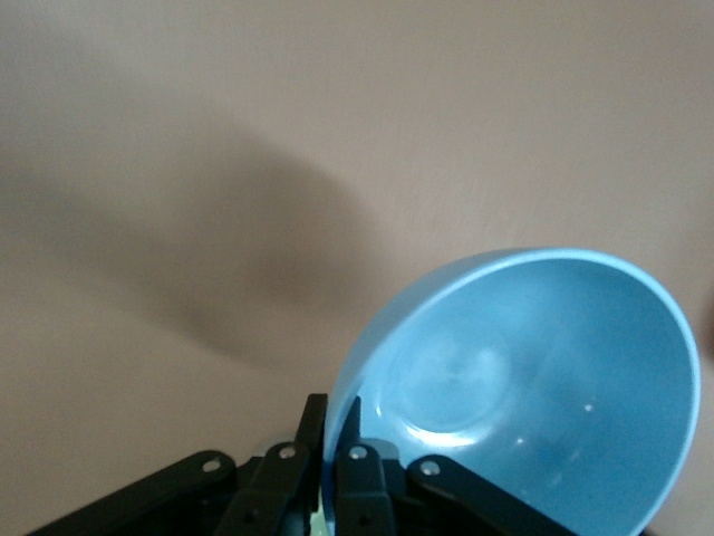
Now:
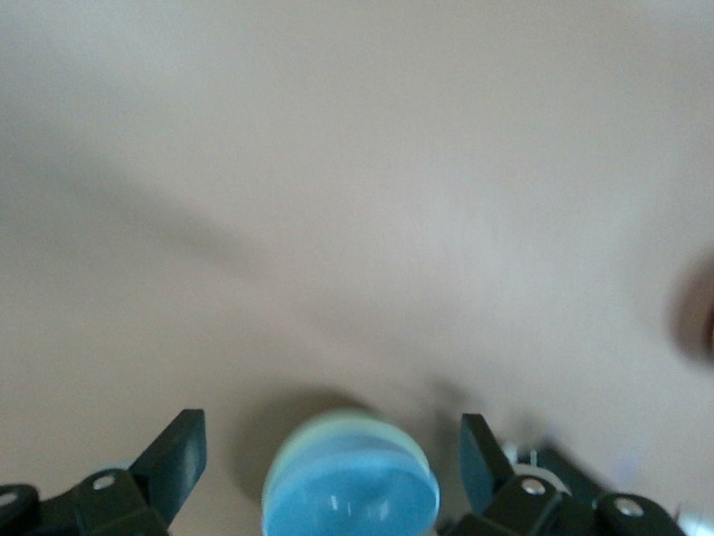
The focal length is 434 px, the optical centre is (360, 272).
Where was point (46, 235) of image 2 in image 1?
[18, 296]
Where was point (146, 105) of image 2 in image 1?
[130, 143]
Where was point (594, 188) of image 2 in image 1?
[623, 213]
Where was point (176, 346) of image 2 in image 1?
[177, 408]
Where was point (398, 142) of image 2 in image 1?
[418, 173]
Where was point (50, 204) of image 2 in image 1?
[21, 262]
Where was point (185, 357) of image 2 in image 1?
[187, 419]
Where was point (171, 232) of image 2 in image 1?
[165, 286]
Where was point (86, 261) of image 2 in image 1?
[68, 323]
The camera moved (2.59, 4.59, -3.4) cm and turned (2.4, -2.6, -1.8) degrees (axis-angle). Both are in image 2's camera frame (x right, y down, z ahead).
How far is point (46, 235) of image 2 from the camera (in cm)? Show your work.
In image 1: (18, 296)
Lens distortion: small
Without the rotation = (18, 296) rotated by (-2.4, 2.6, 1.8) degrees = (47, 303)
Disparity in y = 303 − 235 = 68 px
Pixels from centre = 303 − 272 = 31 px
Depth = (focal length × move down − pixels from centre × move ahead) ÷ disparity = (434 × 4.59 − 31 × (-3.4)) ÷ 68 = (1992.06 − (-105.4)) ÷ 68 = 2097.46 ÷ 68 = 30.8 cm
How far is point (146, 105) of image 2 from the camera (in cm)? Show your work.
In image 1: (130, 143)
Lens distortion: small
Without the rotation = (130, 143) rotated by (-2.4, 2.6, 1.8) degrees = (161, 159)
Disparity in y = 159 − 105 = 54 px
Pixels from centre = 159 − 272 = -113 px
Depth = (focal length × move down − pixels from centre × move ahead) ÷ disparity = (434 × 4.59 − (-113) × (-3.4)) ÷ 54 = (1992.06 − 384.2) ÷ 54 = 1607.86 ÷ 54 = 29.8 cm
